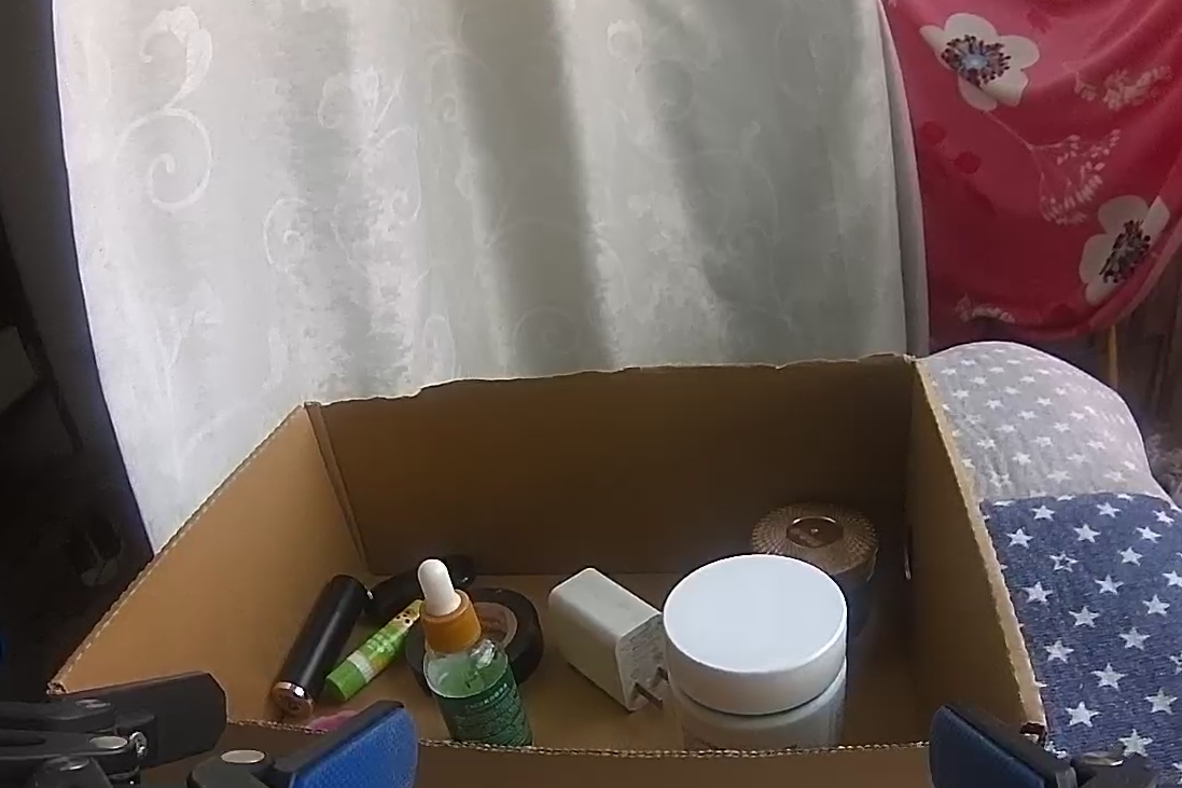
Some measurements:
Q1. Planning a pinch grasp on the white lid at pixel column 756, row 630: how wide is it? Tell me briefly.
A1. Approximately 4.7 cm.

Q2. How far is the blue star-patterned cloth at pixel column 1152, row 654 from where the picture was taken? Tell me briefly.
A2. I'd estimate 30.6 cm.

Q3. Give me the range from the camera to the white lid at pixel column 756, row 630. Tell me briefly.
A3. That's 20.9 cm.

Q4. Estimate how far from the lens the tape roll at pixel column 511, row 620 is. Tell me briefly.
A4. It's about 36.7 cm away.

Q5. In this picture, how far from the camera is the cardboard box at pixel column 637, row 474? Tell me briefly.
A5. About 37.5 cm.

